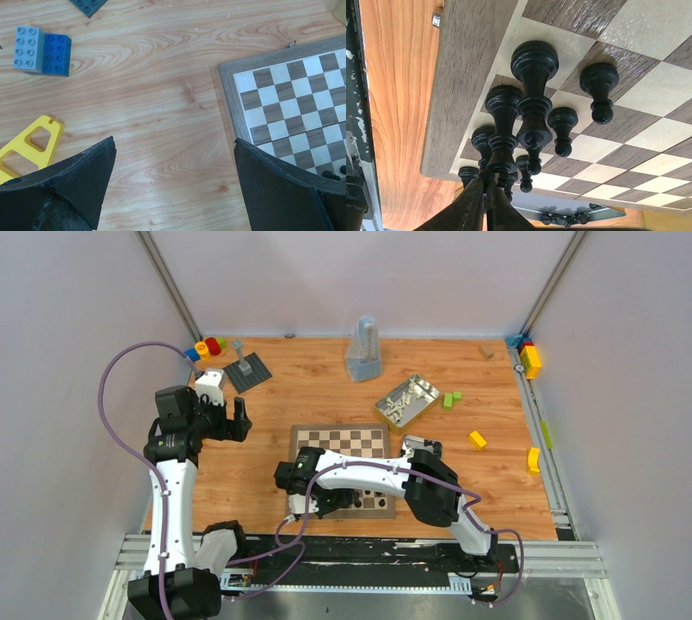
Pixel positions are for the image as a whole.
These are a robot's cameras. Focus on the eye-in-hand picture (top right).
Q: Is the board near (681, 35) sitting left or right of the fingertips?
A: Looks like right.
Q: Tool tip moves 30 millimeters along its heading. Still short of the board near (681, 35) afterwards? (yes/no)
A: No
